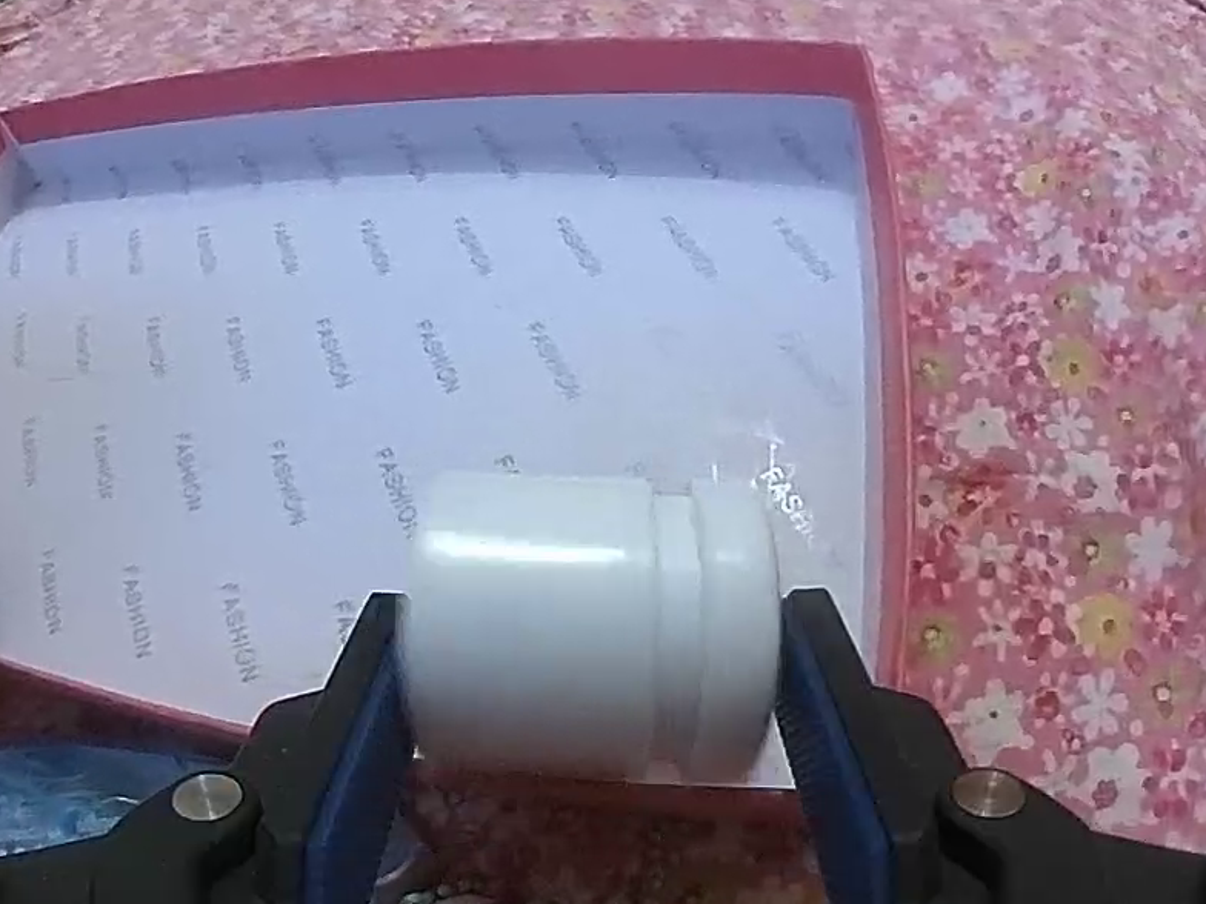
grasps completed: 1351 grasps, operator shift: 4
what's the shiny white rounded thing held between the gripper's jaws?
it looks like a white plastic jar with a lid, lying on its side.
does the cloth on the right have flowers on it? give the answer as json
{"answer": "yes"}
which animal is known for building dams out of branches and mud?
beavers are known for building dams.
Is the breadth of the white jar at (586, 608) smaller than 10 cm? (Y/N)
Y
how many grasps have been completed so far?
1351 grasps
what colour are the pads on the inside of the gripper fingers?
they're dark blue.
